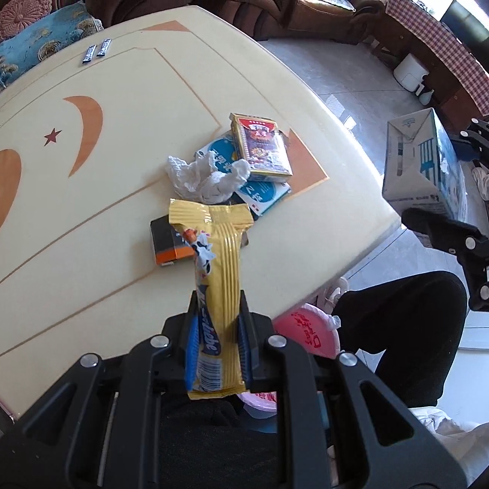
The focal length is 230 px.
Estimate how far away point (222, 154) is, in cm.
26.7
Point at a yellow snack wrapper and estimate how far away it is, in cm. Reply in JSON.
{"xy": [219, 278], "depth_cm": 9.3}
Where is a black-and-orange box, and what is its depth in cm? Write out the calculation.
Pixel: (170, 245)
Edges: (162, 216), (175, 261)
Size in the image = √((175 - 162)² + (261 - 216)²) = 47 px
Physical size ≈ 5.1 cm
Depth = focal length × physical size / size in the image = 230 × 5.1 / 47 = 25.0 cm
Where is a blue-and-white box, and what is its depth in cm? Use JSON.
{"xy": [260, 192], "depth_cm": 26.2}
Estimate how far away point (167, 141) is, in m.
0.291
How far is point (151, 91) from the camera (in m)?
0.311
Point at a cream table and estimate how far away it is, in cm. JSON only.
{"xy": [105, 169], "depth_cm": 27.7}
